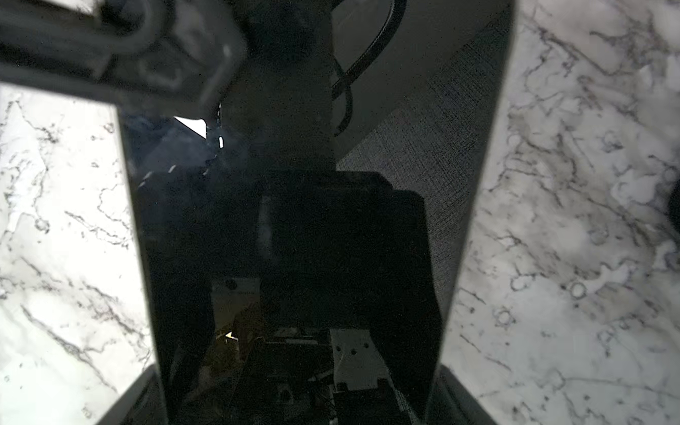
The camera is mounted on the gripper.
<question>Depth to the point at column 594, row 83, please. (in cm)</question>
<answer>12.5 centimetres</answer>
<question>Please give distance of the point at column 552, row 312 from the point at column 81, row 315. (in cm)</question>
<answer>17.3 centimetres</answer>
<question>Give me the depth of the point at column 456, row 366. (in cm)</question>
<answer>13.2 centimetres</answer>
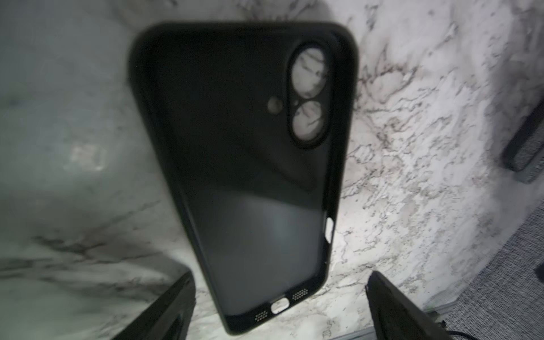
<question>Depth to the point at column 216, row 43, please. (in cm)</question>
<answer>5.8 centimetres</answer>
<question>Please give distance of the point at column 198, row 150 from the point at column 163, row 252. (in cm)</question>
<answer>4.7 centimetres</answer>
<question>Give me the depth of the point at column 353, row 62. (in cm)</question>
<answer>7.8 centimetres</answer>
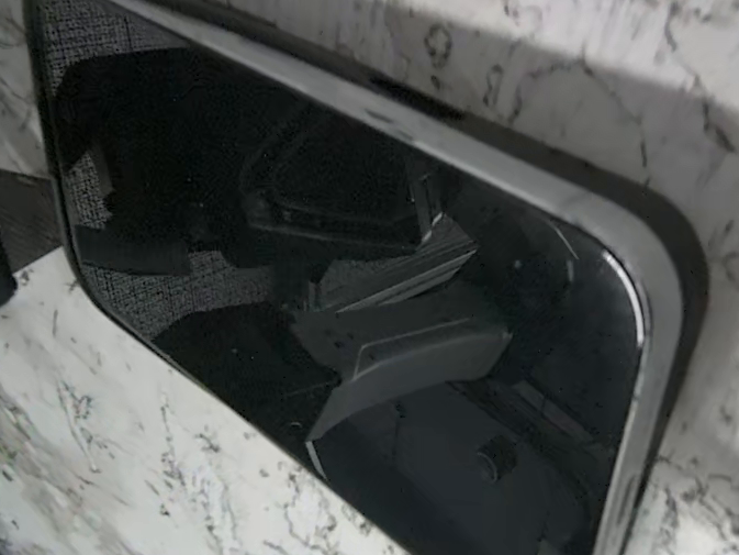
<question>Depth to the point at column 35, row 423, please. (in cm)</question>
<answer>27.5 centimetres</answer>
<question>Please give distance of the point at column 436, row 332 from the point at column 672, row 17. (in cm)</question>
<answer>5.2 centimetres</answer>
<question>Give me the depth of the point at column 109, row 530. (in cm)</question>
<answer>25.9 centimetres</answer>
